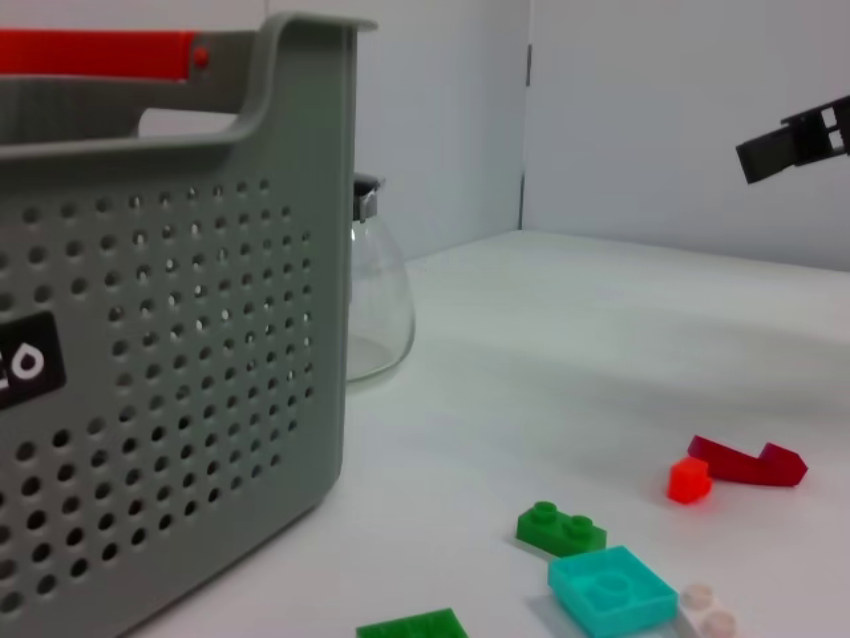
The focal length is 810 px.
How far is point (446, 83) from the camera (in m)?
0.79
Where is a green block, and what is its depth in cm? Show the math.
Pixel: (562, 534)
Edges: (553, 553), (568, 516)
Apparent size = sqrt((568 - 553)^2 + (553 - 516)^2) = 40 px
True size: about 1.6 cm
Depth = focal length * true size / apparent size = 810 * 1.6 / 40 = 32.4 cm
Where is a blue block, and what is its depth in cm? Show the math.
Pixel: (615, 597)
Edges: (561, 603), (661, 580)
Apparent size = sqrt((661 - 561)^2 + (603 - 580)^2) = 103 px
True size: about 3.5 cm
Depth = focal length * true size / apparent size = 810 * 3.5 / 103 = 27.5 cm
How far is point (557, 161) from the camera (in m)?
0.92
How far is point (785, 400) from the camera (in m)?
0.47
